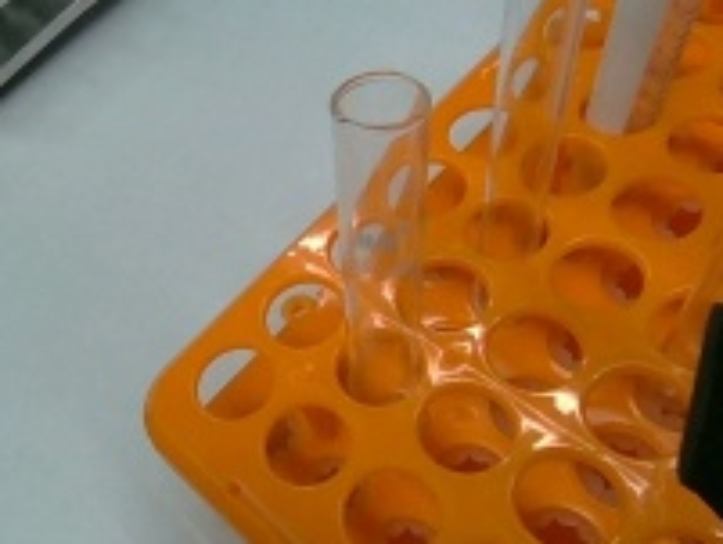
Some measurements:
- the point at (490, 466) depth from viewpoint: 16.0cm
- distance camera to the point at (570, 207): 18.7cm
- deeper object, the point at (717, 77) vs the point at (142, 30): The point at (142, 30)
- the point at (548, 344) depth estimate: 17.1cm
